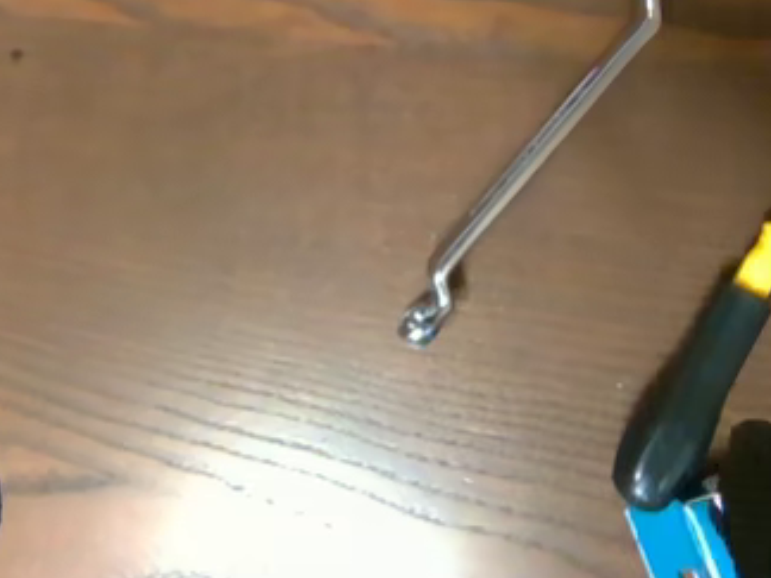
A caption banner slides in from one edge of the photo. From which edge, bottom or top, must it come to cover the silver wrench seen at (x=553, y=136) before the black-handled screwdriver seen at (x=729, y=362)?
top

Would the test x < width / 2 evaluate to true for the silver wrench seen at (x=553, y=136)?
no

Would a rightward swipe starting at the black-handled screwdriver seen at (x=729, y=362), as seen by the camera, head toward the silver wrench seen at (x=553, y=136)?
no

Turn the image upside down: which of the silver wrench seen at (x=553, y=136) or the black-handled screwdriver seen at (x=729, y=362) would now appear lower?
the silver wrench

